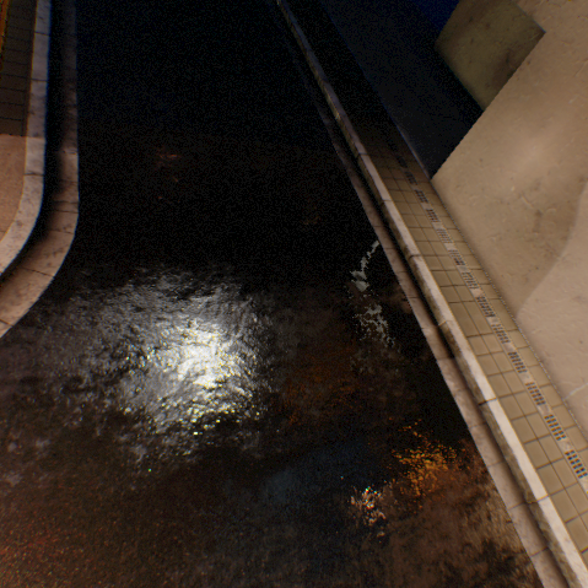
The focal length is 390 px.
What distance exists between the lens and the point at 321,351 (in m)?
5.56

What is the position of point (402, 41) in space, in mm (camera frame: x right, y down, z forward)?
(3834, -8898, 13477)

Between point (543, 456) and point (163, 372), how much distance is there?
5.43 m

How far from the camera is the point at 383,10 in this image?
48.2 feet

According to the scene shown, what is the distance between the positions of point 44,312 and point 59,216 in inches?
56.9

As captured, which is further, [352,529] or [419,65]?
[419,65]

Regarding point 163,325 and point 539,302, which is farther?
point 539,302

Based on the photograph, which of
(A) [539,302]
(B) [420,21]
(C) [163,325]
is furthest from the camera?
(B) [420,21]

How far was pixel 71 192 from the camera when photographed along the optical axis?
5621 millimetres

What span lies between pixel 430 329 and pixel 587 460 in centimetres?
301

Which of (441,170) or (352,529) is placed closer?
(352,529)

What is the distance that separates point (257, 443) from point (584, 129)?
21.8 feet

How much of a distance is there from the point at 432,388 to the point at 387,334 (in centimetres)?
104

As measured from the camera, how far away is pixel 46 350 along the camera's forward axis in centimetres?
441

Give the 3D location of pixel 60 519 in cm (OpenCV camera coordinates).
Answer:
(-207, 202, 367)

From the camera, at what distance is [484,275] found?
752 centimetres

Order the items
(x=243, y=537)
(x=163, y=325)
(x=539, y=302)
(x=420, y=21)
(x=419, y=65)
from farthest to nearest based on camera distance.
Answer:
1. (x=420, y=21)
2. (x=419, y=65)
3. (x=539, y=302)
4. (x=163, y=325)
5. (x=243, y=537)

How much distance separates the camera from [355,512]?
4.52m

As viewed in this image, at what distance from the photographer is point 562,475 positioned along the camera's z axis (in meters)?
5.51

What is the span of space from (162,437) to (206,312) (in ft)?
5.41

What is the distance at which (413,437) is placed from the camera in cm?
529

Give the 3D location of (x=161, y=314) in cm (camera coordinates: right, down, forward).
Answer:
(-166, 26, 507)

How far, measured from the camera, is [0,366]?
13.7 feet
